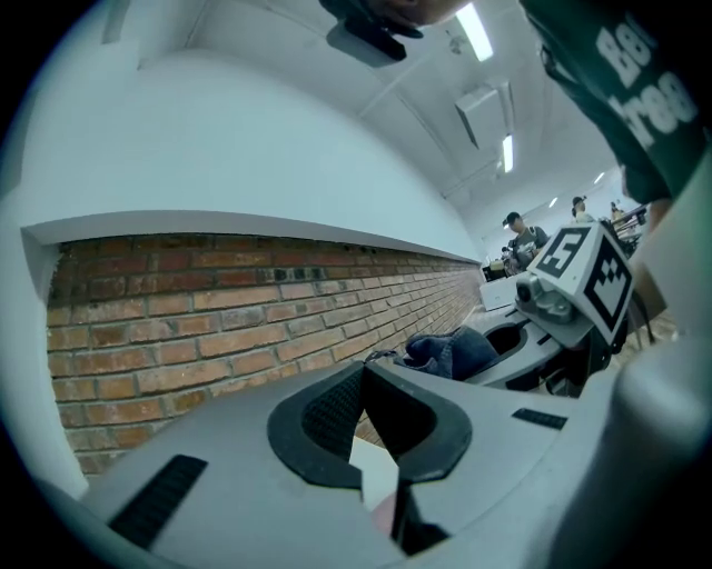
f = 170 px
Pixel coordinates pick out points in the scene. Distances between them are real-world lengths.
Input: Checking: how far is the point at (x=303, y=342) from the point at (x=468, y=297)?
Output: 224.0cm.
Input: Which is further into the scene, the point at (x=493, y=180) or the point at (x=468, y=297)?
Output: The point at (x=493, y=180).
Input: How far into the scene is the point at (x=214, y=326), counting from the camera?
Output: 33.9cm.
